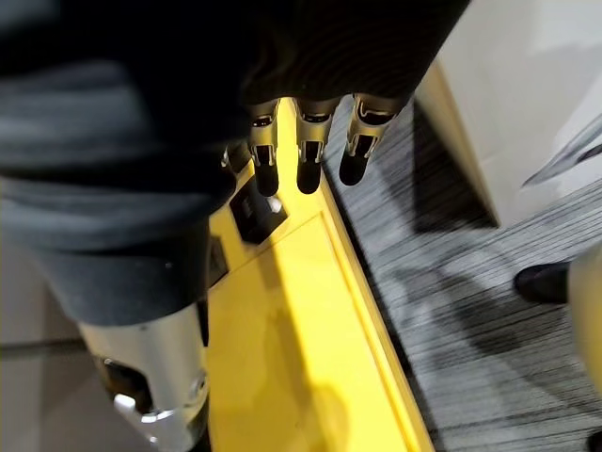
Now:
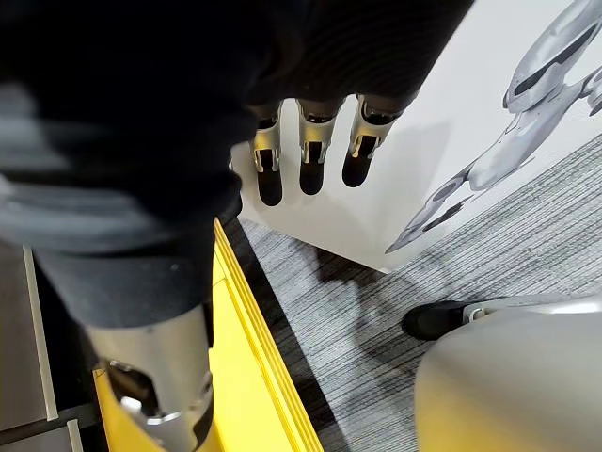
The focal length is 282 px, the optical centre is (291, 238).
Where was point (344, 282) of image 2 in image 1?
[444, 234]
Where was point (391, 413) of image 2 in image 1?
[483, 376]
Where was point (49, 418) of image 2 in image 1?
hidden
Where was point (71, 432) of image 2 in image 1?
hidden
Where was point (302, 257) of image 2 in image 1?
[395, 206]
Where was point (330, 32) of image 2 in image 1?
on the gripper
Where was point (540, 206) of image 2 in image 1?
out of view
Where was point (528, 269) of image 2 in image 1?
out of view
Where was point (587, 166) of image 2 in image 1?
out of view
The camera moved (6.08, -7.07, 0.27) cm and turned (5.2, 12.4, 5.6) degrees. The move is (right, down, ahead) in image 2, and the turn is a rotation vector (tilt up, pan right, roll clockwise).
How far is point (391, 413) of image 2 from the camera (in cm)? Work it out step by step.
Same point in image 1: (483, 376)
Lens distortion: small
With the camera's turn undone = (483, 376) rotated by (-5.2, -12.4, -5.6) degrees = (422, 375)
Parallax in y = 375 - 413 = -38 px
Pixels from centre = 375 - 238 = 137 px
Depth = (focal length · move down - pixels from centre · move ahead) / parallax = (282 · (-7.07) - 137 · 0.27) / (-38) = (-1993.74 - 36.99) / (-38) = -2030.73 / (-38) = 53.4 cm
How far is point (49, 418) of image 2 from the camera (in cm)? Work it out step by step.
Same point in image 1: hidden, so can't triangulate
Depth ≈ 77.6 cm
